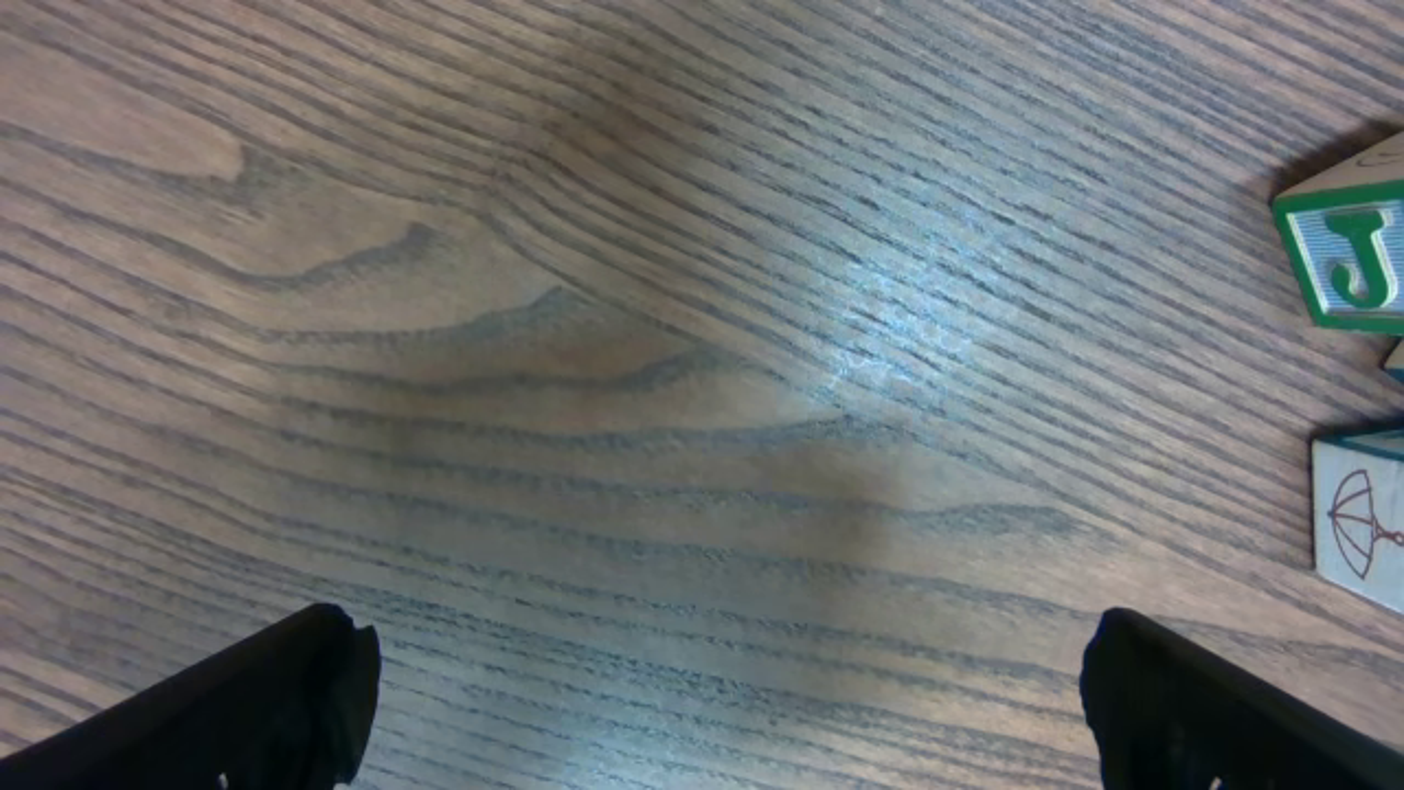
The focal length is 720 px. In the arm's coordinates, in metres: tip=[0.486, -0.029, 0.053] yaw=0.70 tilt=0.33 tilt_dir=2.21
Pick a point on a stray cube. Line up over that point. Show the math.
Stray cube: at (1339, 211)
Where the gripper would land: (694, 521)
Offset right in the image ≈ 0.114 m
Offset up in the image ≈ 0.064 m
Image right, in the arm's axes = (cos(yaw), sin(yaw)) = (cos(0.70), sin(0.70)) = (0.765, 0.644)
Image up, in the arm's axes = (-sin(yaw), cos(yaw)) = (-0.644, 0.765)
Move = offset right * image right + offset up * image up = 0.114 * (0.765, 0.644) + 0.064 * (-0.644, 0.765) = (0.046, 0.122) m
Goal = tip + move = (0.486, -0.029) + (0.046, 0.122) = (0.532, 0.093) m
Length of the move = sqrt(0.046^2 + 0.122^2) = 0.130 m
Lined up before moving (within 0.02 m)? 0.130 >= 0.02, so no
